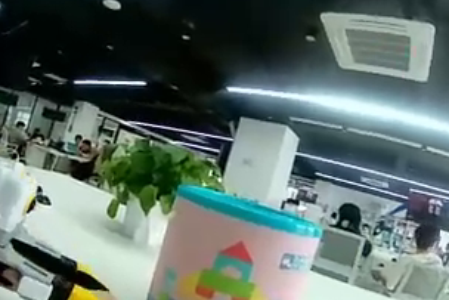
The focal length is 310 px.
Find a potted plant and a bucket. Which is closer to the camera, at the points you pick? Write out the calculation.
Potted plant: at (145, 172), depth ≈ 79.4 cm
Bucket: at (237, 256), depth ≈ 31.2 cm
Compare the depths: 31.2 < 79.4
Answer: bucket
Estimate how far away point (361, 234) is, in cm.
236.9
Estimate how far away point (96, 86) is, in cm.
560.6
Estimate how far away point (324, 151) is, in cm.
565.2
